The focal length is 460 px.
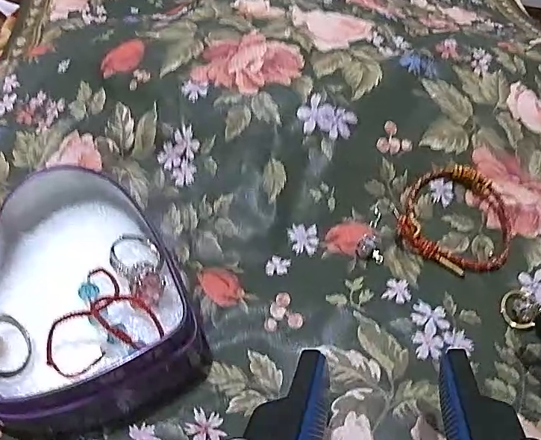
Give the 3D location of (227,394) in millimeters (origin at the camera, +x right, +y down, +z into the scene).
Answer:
(-17, 61, 156)

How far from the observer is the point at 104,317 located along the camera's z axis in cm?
14.7

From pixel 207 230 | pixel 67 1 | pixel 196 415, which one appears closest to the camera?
pixel 196 415

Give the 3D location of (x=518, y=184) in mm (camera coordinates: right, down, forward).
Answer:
(133, -21, 223)

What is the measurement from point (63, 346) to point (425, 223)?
0.166m

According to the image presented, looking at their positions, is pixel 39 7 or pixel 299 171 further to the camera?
pixel 39 7

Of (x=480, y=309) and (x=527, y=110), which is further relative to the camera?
(x=527, y=110)

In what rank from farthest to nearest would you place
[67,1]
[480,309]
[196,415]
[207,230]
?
[67,1] > [207,230] > [480,309] > [196,415]

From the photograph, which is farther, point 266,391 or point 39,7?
point 39,7

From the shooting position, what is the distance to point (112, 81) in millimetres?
248

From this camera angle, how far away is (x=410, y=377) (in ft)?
0.515

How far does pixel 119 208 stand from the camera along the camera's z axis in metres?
0.174

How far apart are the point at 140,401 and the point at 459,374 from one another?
106 millimetres

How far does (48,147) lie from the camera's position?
0.232 m

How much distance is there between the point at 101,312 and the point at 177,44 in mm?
168

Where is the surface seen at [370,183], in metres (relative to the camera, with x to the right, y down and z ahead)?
(0.048, -0.018, 0.216)

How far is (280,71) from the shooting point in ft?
0.781

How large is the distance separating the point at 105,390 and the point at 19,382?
0.034 metres

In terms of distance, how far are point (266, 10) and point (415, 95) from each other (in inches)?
4.79

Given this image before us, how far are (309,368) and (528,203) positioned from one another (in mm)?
169

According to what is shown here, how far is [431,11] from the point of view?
549 mm

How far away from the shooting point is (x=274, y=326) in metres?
0.172

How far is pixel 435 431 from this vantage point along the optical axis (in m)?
0.142
